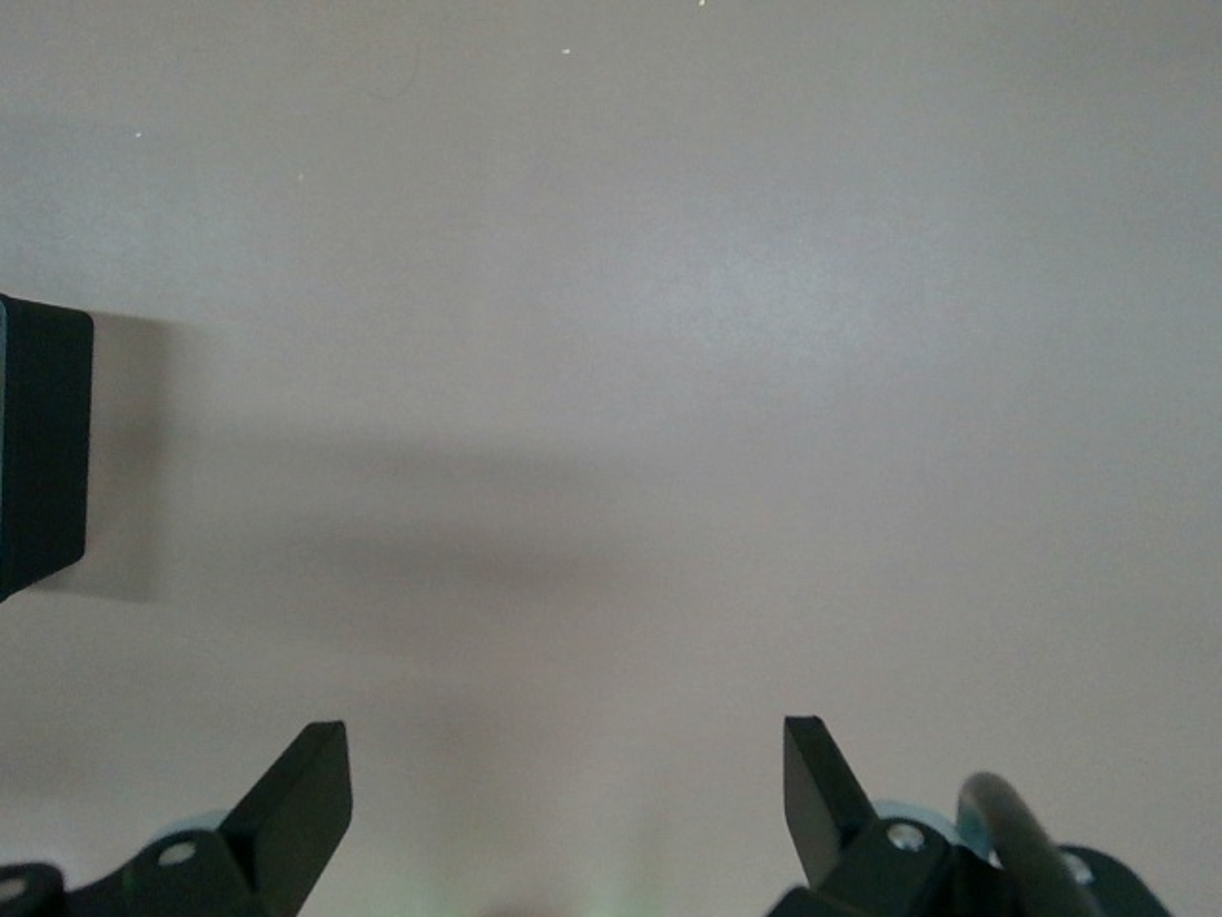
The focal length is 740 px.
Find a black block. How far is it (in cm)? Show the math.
Pixel: (44, 339)
Endpoints: (46, 306), (46, 575)
Span in the image = 575 − 306 = 269 px
Real span ≈ 21.8 cm
Distance from the camera = focal length × real span ÷ span in the image = 740 × 21.8 ÷ 269 = 60.0 cm
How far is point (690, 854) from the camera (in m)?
0.681
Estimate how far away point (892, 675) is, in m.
0.650
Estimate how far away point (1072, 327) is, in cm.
60.3
